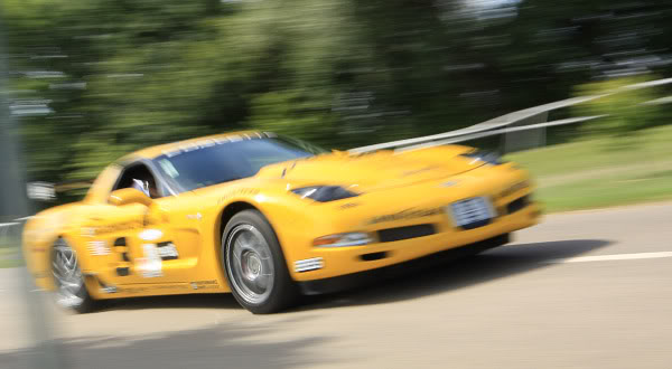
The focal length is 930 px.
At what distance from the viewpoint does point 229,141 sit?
22.2 ft

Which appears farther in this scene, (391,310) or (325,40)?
(325,40)

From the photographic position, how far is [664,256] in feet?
18.2

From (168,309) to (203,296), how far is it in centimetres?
36

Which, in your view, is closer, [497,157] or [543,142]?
[497,157]

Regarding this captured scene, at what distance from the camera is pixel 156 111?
62.0ft

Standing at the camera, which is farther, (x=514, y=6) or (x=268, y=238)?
(x=514, y=6)

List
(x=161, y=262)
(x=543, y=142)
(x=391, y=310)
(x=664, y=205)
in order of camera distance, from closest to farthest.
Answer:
(x=391, y=310), (x=161, y=262), (x=664, y=205), (x=543, y=142)

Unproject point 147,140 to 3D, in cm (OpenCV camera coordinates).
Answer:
(-381, -89, 1889)

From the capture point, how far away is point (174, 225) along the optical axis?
598 centimetres

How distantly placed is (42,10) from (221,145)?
49.2 ft

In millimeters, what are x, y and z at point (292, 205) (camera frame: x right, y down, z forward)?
(-244, 117, 5285)

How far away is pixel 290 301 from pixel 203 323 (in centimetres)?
60

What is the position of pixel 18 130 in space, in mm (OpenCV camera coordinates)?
(-1158, -198, 3410)

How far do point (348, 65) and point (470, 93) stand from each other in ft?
10.1

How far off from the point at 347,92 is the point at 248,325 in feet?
41.4

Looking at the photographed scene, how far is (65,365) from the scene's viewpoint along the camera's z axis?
3883 millimetres

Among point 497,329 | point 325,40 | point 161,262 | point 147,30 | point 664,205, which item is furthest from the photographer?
point 147,30

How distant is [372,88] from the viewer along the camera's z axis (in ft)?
57.7

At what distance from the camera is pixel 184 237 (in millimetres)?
5926

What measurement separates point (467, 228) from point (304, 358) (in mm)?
1447

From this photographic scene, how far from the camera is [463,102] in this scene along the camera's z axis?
18188mm

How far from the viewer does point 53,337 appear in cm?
366
